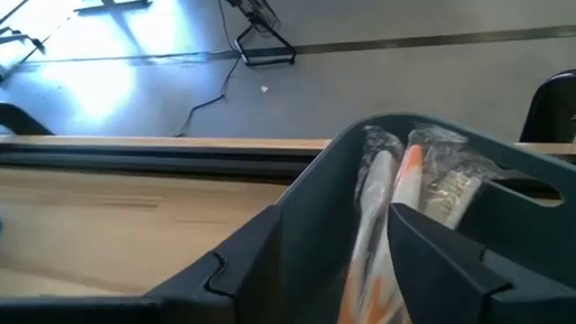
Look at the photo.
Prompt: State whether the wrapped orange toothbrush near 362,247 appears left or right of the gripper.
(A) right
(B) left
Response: (A) right

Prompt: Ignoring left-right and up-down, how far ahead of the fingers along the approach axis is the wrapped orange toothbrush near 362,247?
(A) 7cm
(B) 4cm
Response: (B) 4cm

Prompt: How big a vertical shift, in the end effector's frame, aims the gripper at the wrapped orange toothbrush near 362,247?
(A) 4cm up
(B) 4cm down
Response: (B) 4cm down

